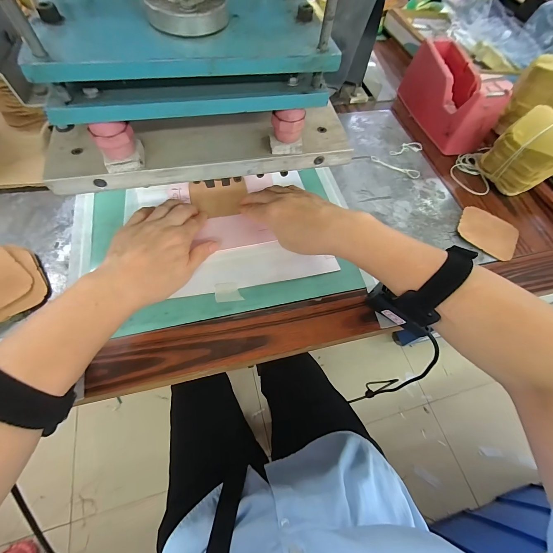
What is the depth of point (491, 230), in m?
0.39
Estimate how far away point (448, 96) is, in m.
0.44
